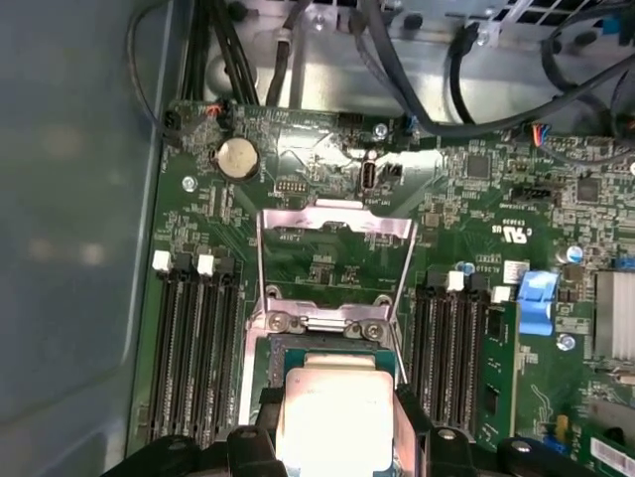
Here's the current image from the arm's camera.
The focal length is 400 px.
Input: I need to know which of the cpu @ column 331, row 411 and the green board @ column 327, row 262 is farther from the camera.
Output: the green board
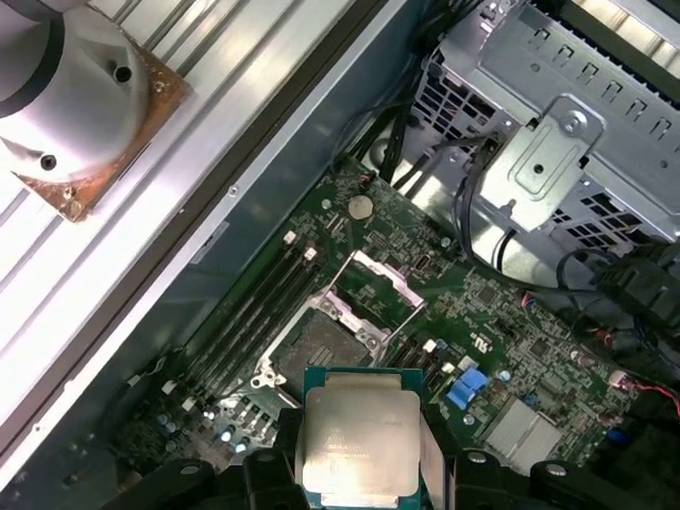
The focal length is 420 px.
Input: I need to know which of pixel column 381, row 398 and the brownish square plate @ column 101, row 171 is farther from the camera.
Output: the brownish square plate @ column 101, row 171
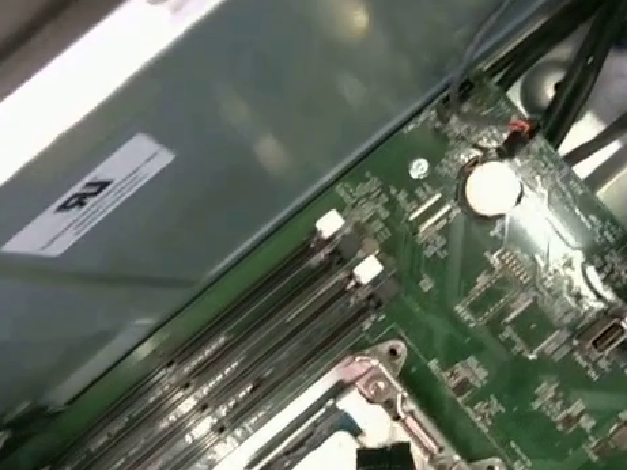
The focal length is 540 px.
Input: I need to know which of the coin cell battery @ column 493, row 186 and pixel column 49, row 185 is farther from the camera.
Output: the coin cell battery @ column 493, row 186
